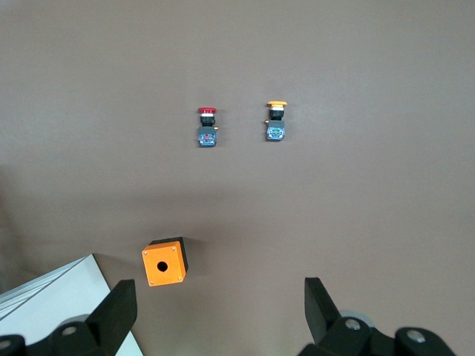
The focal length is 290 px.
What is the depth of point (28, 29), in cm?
59.0
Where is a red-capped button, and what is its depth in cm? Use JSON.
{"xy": [205, 110], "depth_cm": 58.0}
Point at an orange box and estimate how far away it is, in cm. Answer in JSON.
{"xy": [164, 256], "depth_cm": 58.4}
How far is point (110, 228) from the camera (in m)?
0.642
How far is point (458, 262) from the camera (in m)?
0.637
